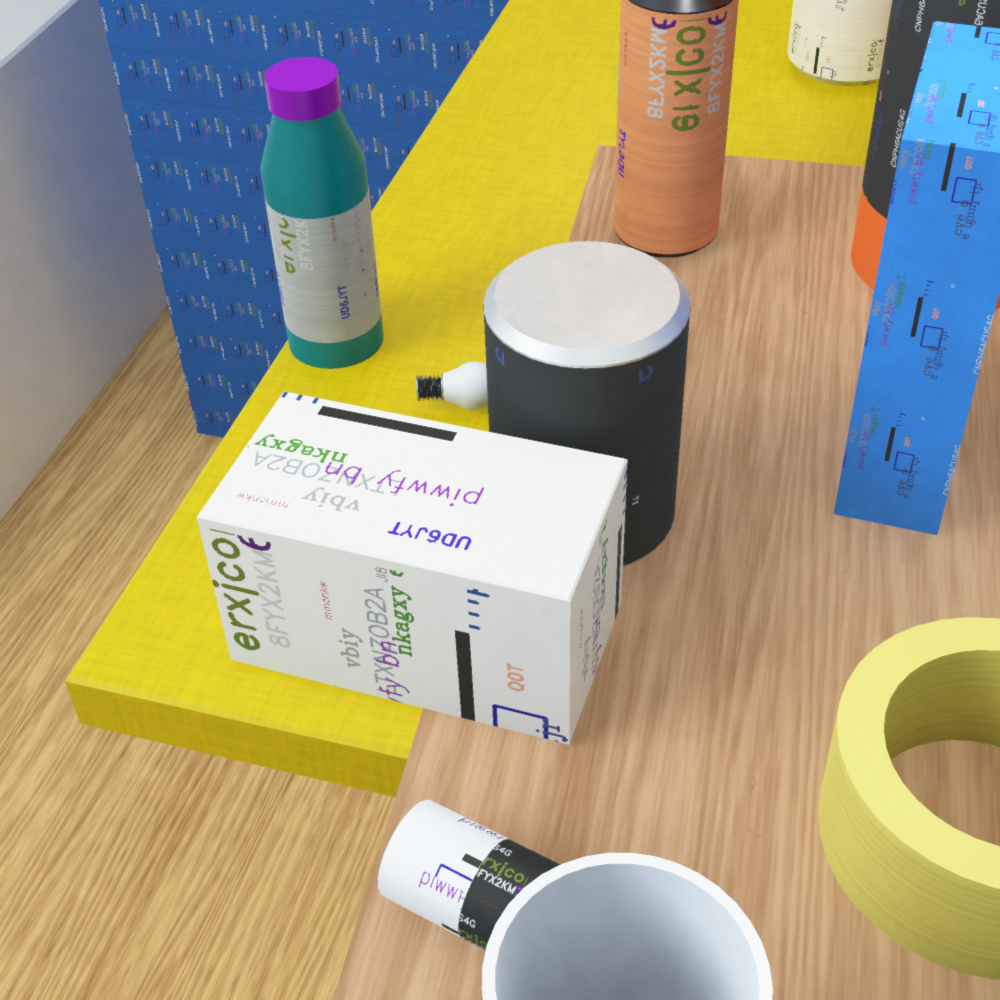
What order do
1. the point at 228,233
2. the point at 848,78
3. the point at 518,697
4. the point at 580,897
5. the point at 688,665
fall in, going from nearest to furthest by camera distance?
the point at 580,897, the point at 518,697, the point at 688,665, the point at 848,78, the point at 228,233

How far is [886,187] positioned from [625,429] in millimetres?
232

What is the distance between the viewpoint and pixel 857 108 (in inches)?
32.49

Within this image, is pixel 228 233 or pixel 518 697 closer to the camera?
pixel 518 697

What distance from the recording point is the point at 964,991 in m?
0.43

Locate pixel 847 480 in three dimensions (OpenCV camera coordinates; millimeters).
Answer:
(137, -8, 569)

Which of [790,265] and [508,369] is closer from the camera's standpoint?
[508,369]

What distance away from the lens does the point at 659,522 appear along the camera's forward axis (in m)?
0.56

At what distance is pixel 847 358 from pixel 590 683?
8.98 inches

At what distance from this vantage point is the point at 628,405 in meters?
0.50

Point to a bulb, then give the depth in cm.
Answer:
[457, 386], 62.6 cm

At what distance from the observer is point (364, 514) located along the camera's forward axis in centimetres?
48.3

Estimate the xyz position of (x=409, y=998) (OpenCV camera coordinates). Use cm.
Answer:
(-2.7, 15.1, 43.7)

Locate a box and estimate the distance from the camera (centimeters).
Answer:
(420,562), 46.6 centimeters

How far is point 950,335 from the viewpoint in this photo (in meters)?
0.51

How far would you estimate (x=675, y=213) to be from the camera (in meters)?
0.70

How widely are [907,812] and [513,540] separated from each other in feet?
0.48

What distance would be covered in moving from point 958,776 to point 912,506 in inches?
4.72

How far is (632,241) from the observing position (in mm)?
718
